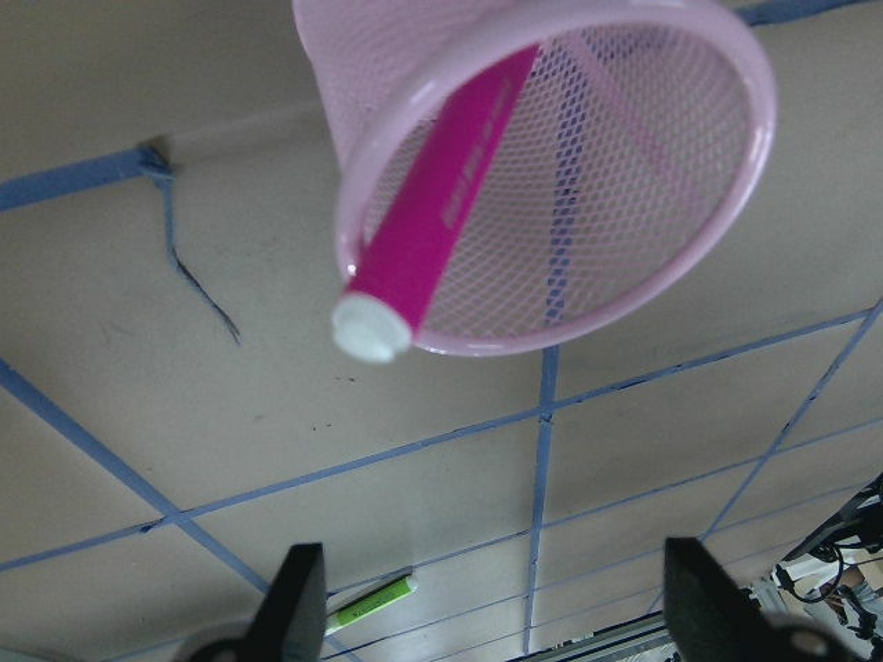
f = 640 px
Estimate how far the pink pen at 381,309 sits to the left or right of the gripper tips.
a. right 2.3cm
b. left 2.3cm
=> b
